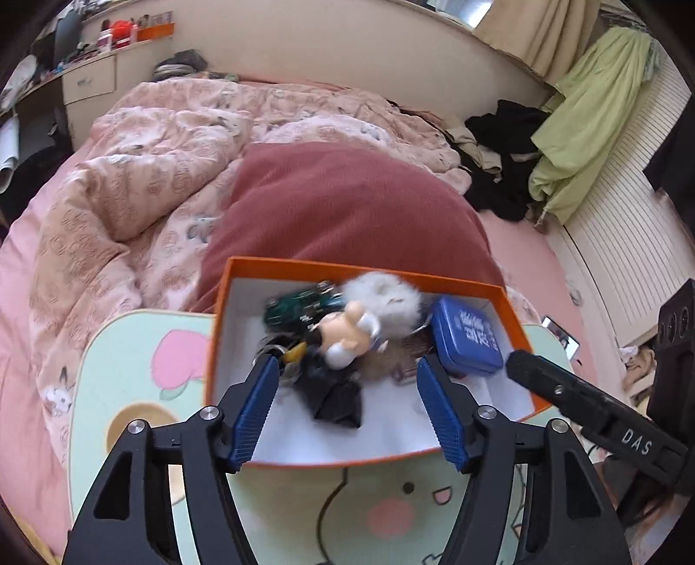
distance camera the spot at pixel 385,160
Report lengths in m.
Approx. 0.278 m

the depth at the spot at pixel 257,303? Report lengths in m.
Approx. 0.195 m

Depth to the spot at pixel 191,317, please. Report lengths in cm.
Approx. 19.7 cm

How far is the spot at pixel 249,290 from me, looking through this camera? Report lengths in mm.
Approx. 184 mm

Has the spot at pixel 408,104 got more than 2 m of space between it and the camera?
Nope

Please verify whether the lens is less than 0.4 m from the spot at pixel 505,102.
Nope

